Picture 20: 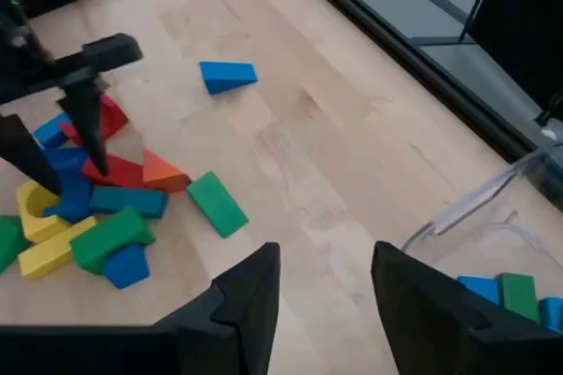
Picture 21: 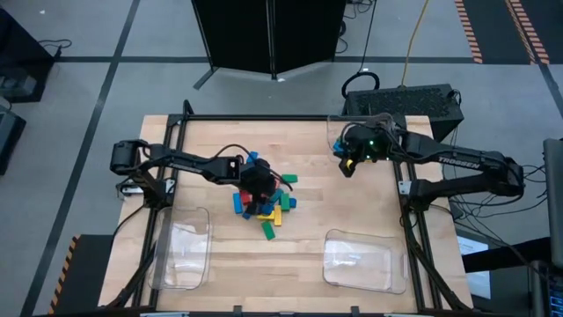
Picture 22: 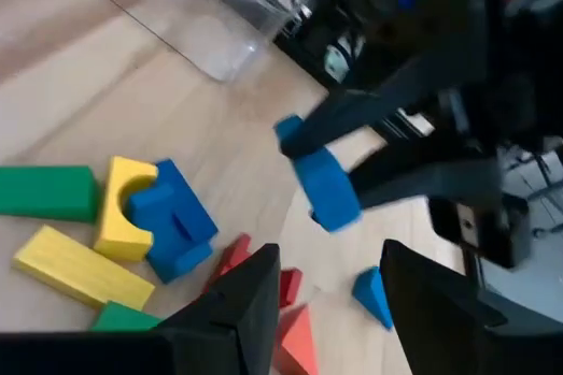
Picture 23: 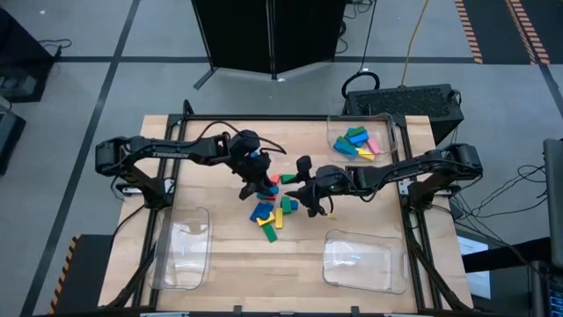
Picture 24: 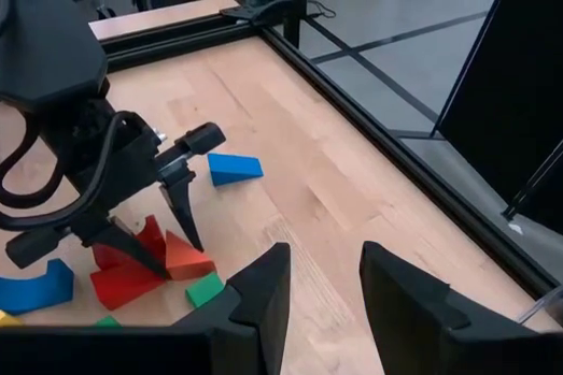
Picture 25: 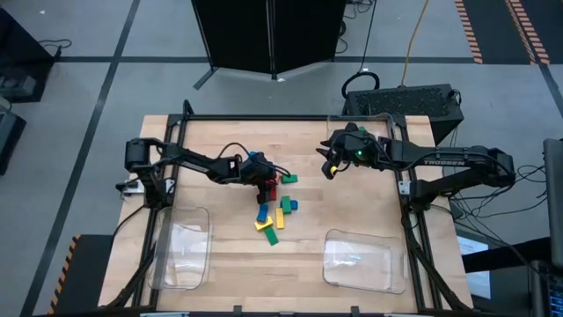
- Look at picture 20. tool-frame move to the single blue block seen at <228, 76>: Left 3.6 inches, up 1.7 inches, forward 12.8 inches.
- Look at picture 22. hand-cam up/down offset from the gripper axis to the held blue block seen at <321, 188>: Up 0.5 inches.
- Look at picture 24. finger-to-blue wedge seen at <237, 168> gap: 12.2 inches.
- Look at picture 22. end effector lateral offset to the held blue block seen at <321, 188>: Left 0.1 inches.
